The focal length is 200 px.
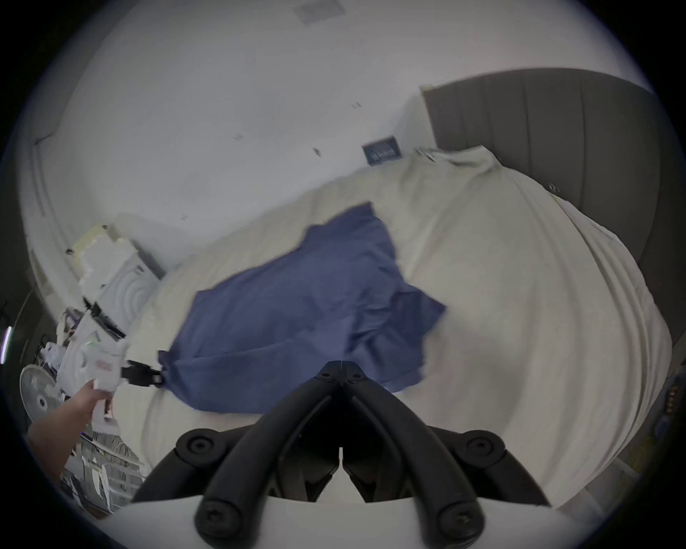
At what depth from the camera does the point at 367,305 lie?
274 millimetres

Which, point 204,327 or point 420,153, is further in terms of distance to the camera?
point 420,153

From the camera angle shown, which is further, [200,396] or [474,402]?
[200,396]

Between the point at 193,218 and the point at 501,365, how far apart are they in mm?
1546

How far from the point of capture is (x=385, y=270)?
0.309m

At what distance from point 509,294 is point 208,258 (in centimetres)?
108.2

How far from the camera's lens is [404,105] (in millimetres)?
747

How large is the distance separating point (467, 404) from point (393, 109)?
1.132 meters

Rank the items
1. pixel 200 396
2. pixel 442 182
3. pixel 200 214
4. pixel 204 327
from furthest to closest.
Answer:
pixel 200 214, pixel 442 182, pixel 204 327, pixel 200 396

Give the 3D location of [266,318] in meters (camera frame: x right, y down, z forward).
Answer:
(-0.142, 0.081, 0.353)

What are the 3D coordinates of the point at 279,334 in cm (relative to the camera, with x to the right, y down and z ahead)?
(-10.3, 9.8, 31.2)

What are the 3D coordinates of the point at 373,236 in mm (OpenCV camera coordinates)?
(58, -73, 376)

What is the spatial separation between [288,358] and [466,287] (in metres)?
0.260

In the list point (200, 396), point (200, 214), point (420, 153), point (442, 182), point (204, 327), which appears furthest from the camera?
point (200, 214)

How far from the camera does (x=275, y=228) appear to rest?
0.708 m

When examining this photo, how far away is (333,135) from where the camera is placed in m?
0.852

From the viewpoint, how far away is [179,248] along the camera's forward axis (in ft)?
3.949

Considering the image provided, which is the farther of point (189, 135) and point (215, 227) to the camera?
point (215, 227)

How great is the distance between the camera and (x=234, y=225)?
113.0 cm

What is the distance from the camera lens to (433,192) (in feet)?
1.438

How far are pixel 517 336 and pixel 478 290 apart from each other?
0.082 meters

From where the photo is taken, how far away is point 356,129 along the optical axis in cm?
83.7

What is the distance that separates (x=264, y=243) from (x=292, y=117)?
26.89 inches
